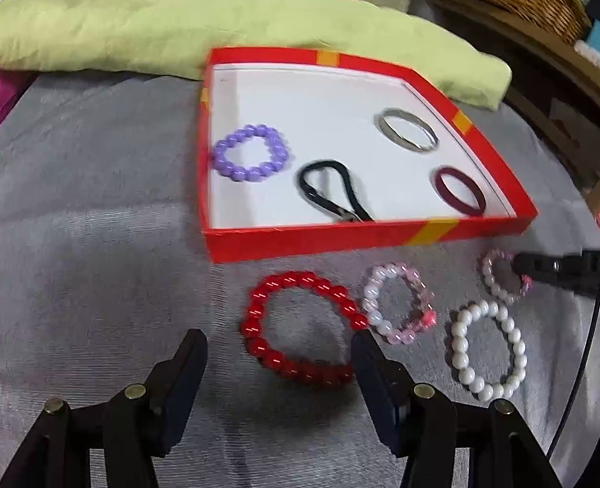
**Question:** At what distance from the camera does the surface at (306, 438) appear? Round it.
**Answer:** It's about 4in away.

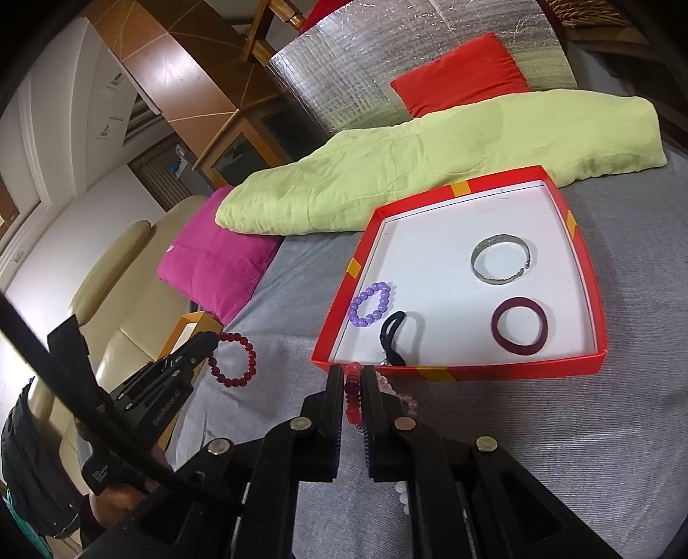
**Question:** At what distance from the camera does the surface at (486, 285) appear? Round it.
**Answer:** It's about 9in away.

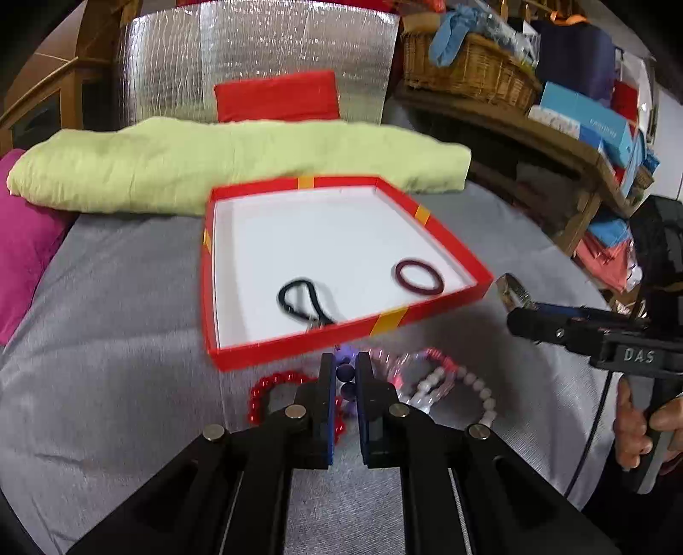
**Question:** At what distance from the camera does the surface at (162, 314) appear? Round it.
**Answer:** It's about 8in away.

